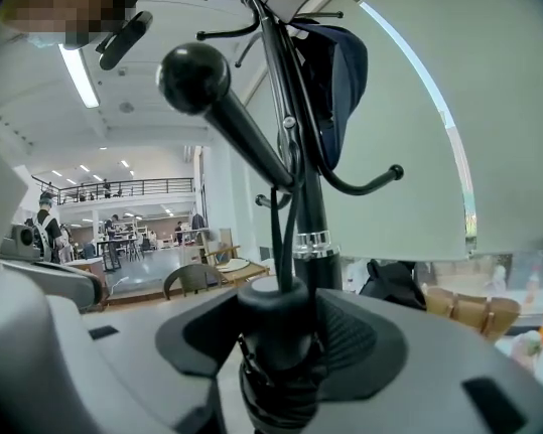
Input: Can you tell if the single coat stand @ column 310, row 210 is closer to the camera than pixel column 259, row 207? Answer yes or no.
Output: Yes
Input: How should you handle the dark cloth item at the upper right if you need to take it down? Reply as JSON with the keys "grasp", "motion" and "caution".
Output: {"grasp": "pinch a fold of the fabric gently", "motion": "lift it up and clear of whatever holds it before pulling it away", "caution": "avoid tugging sideways, which could tip what it hangs from"}
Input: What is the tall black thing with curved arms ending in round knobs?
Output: It is a coat stand.
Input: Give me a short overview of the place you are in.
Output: You are in a large, bright indoor space with white walls and ceiling lights, and a railed upper level at the back. A black coat stand rises right in front of you, with a pale green panel or wall behind it to the right. Further off on the left there are chairs, tables and a few people.
